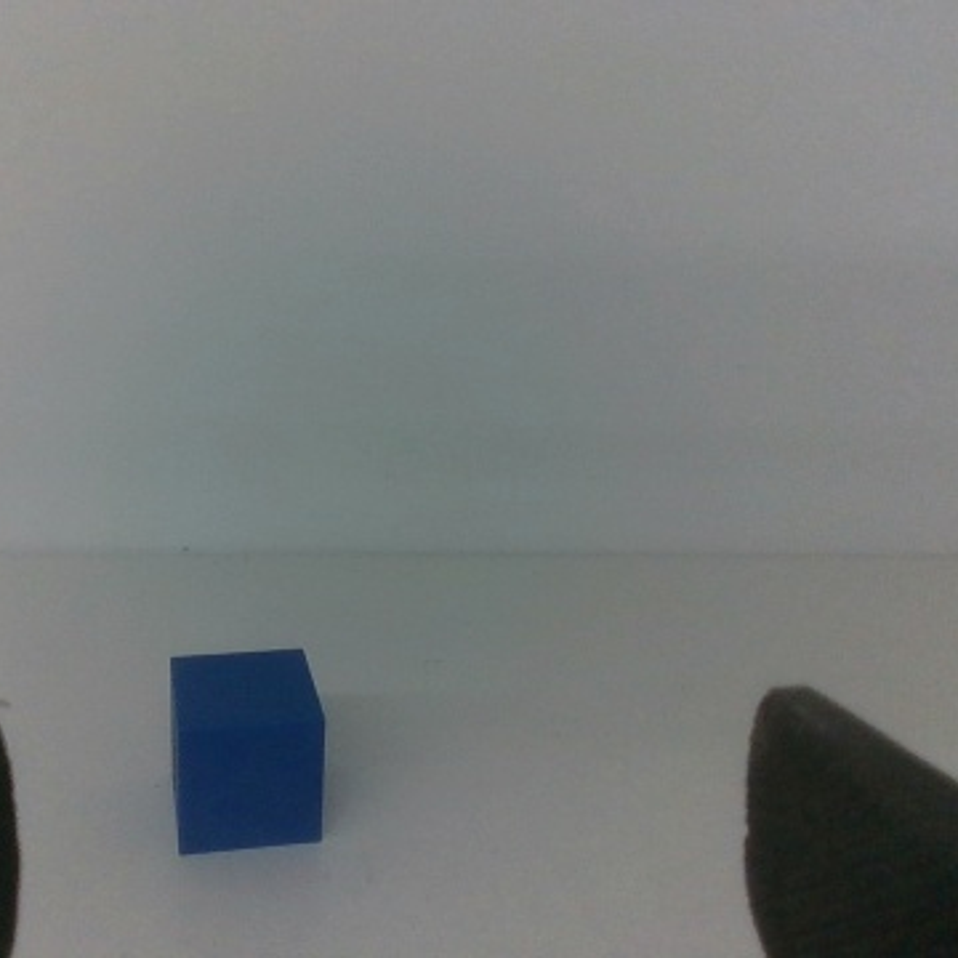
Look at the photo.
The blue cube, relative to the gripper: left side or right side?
Left, that's it.
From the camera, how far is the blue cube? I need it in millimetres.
Close to 424 mm.
